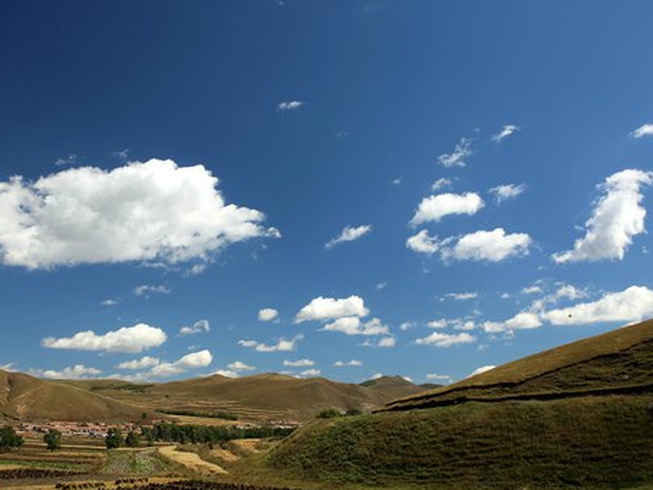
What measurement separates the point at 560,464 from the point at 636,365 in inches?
1017

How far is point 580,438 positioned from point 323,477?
35854 millimetres

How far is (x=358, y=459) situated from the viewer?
80.0 m

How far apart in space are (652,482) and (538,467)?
12059 millimetres

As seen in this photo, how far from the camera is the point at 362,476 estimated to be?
7444cm

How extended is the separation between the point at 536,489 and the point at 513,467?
5.95 meters

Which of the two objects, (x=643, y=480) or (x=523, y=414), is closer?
(x=643, y=480)

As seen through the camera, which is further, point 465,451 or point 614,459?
point 465,451

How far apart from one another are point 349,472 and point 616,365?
41.9 m

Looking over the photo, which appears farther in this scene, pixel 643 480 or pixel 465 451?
pixel 465 451

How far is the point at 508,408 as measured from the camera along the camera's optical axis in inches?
3006

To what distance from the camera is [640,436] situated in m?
58.5

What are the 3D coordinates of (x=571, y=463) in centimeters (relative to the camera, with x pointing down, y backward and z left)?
(2368, -5922, -2644)

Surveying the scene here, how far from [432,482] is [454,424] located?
562 inches

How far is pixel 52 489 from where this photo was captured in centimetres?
6766

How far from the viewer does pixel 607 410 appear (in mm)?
66260

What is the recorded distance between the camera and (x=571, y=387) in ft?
259

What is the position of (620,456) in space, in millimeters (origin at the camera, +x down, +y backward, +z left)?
(21707, -56526, -30088)

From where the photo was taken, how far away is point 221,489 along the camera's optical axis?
236 feet

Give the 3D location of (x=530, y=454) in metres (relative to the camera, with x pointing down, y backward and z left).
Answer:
(24.60, -63.63, -23.70)

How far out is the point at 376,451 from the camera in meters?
79.7
